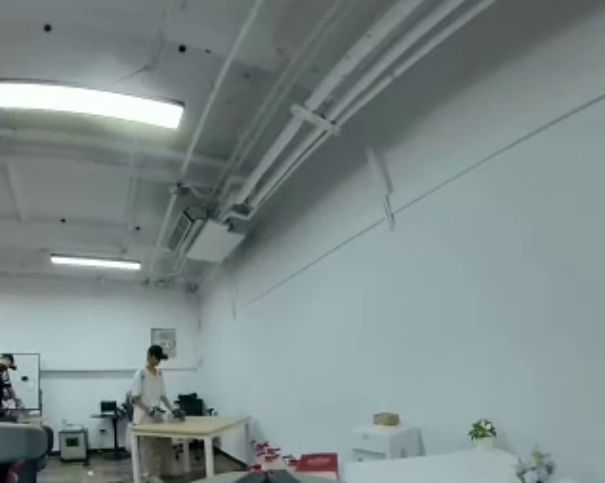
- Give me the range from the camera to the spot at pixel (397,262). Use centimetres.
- 184.3 centimetres
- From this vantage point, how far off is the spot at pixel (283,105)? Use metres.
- 2.720 metres
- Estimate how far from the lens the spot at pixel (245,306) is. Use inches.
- 138.9 inches
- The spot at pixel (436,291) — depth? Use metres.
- 1.574 metres
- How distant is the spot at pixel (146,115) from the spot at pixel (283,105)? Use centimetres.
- 132.9 centimetres
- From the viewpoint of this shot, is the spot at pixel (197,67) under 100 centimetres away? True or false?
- False
